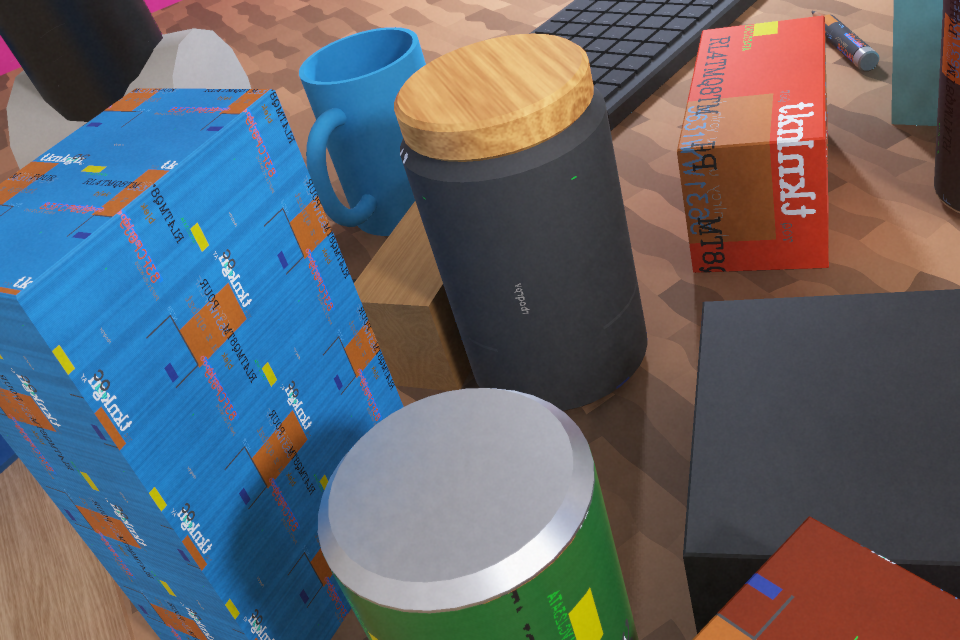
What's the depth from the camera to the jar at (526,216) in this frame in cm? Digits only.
33.7
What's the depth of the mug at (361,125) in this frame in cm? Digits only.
50.5
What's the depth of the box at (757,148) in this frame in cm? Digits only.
40.3
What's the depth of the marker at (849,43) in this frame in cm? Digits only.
56.9
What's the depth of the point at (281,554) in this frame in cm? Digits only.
31.2
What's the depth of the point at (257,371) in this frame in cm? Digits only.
29.2
